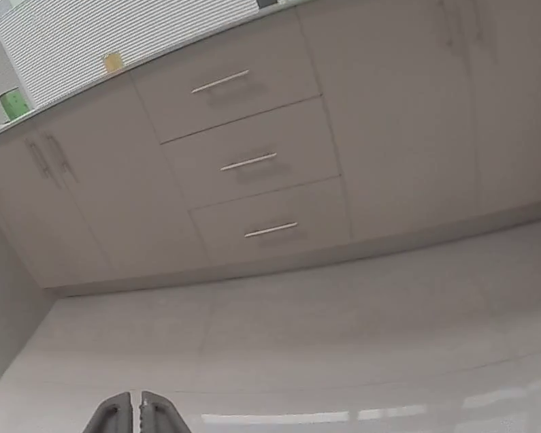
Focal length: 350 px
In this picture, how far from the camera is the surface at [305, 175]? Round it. 98 centimetres
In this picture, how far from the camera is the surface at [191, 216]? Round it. 106 centimetres
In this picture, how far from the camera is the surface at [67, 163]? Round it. 96 centimetres
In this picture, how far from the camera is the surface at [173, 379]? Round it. 92 centimetres
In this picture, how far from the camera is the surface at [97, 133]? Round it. 91 centimetres
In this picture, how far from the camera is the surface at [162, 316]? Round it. 116 centimetres
